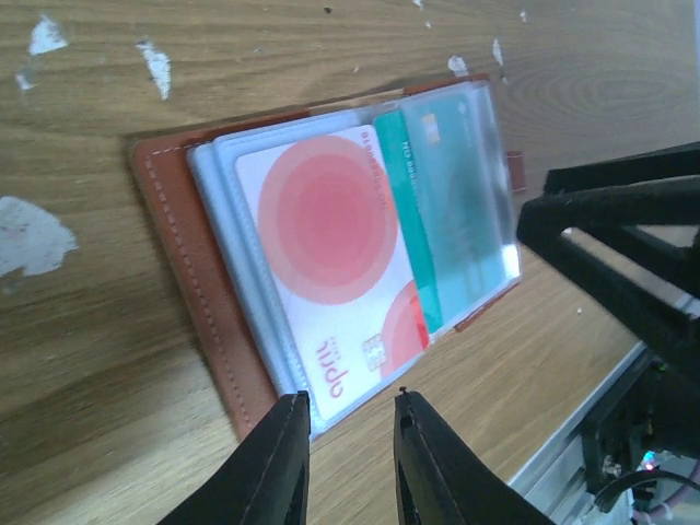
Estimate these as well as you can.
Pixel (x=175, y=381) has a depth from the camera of 0.119 m.
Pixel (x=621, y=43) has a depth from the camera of 0.313 m.
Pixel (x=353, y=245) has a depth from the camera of 0.143 m.
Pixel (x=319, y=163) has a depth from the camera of 0.134 m.
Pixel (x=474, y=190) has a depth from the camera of 0.179 m.
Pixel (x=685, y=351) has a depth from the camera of 0.125 m.
